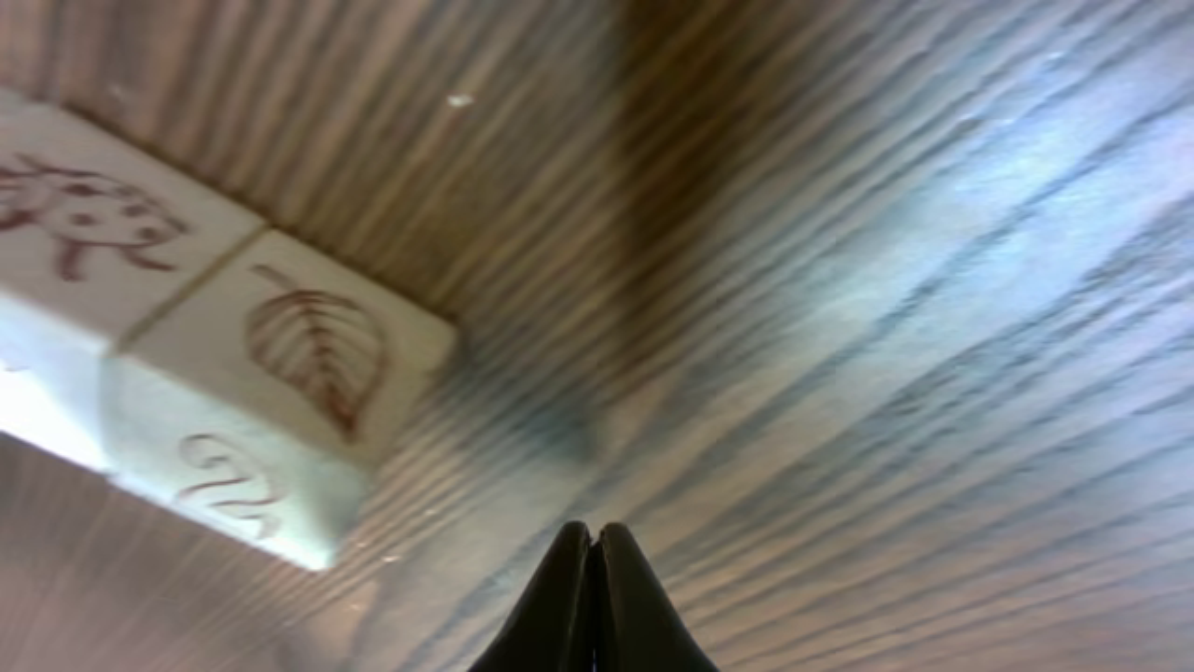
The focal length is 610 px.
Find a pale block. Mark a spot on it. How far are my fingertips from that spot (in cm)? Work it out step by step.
Where the fingertips would meet: pixel (590, 555), depth ≈ 9.5 cm
Pale block: pixel (267, 383), depth ≈ 7.2 cm
Ahead = object depth - fingertip depth = 7.2 - 9.5 = -2.3 cm
Right of the fingertips ≈ -3.8 cm
Down from the fingertips ≈ -2.9 cm
Total distance = √(ahead² + right² + down²) = √((-2.3)² + (-3.8)² + (-2.9)²) = 5.3 cm
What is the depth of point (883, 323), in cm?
7.7
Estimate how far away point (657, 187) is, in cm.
7.2
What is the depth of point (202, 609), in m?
0.176
